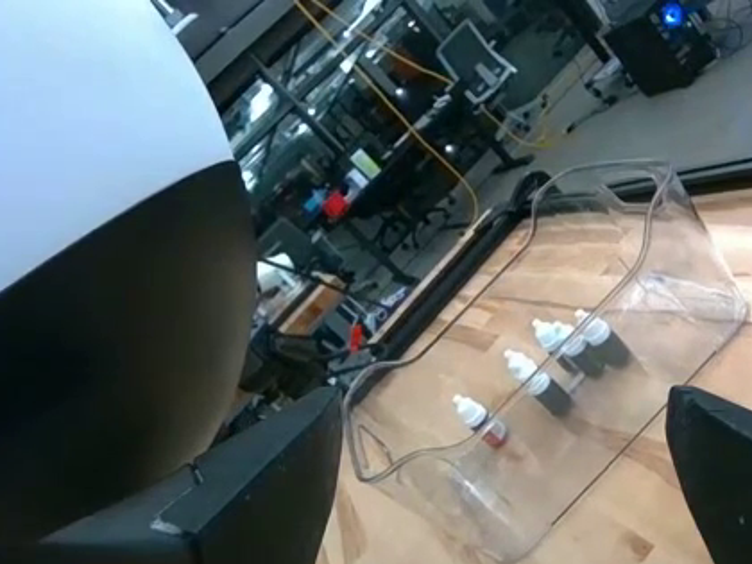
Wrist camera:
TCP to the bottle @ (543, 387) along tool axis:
28.0 cm
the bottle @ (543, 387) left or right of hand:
right
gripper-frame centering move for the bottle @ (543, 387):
right 4.6 cm; down 13.7 cm
